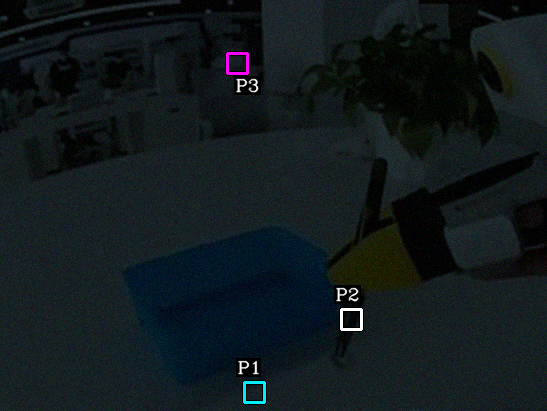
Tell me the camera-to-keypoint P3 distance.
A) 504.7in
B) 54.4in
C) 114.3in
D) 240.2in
C
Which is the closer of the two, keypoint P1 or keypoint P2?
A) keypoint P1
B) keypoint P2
B
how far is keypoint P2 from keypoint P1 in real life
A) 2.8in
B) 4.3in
B
